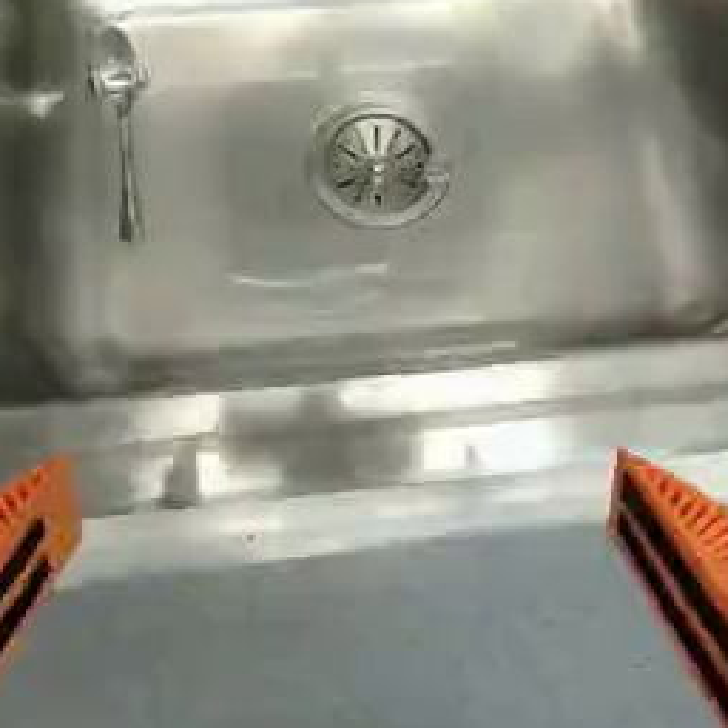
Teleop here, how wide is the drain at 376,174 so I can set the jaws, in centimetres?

The estimated width of the drain at 376,174 is 9cm.

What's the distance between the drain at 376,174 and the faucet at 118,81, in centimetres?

The distance of the drain at 376,174 from the faucet at 118,81 is about 21cm.

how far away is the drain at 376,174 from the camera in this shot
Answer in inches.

From the lens, the drain at 376,174 is about 21in away.

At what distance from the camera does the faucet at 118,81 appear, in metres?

From the lens, the faucet at 118,81 is about 0.53m away.

